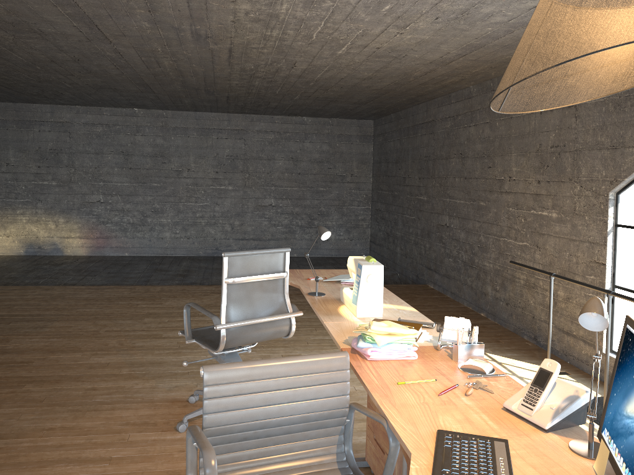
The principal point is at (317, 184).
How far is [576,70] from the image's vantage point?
134 centimetres

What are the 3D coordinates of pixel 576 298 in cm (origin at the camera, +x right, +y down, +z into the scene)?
(204, 90, 430)

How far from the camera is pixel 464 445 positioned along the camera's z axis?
4.67ft

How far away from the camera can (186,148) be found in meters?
9.77

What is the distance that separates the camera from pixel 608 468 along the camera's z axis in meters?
1.35

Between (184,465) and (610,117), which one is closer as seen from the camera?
(184,465)

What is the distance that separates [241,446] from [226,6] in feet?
8.92

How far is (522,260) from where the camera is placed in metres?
5.09

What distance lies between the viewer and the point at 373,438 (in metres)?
2.57

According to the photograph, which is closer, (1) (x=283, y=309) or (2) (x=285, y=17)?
(1) (x=283, y=309)

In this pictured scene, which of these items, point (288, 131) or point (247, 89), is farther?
point (288, 131)

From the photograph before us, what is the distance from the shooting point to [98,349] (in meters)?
4.34

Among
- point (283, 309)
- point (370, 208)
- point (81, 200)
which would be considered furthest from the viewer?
point (370, 208)

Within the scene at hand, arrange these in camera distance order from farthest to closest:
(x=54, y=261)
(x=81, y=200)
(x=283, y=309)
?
(x=81, y=200), (x=54, y=261), (x=283, y=309)

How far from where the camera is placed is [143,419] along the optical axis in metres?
3.16

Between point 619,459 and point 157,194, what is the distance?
9227mm

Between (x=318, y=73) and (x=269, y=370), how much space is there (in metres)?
4.45

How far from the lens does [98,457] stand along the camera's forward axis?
2.72 metres

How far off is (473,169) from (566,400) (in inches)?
187

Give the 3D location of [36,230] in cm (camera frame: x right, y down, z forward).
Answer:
(-481, 79, 938)

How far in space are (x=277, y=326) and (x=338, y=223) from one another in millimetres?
7188

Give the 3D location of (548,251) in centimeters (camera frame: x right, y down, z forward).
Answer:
(198, 58, 469)

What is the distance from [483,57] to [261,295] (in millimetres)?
2989
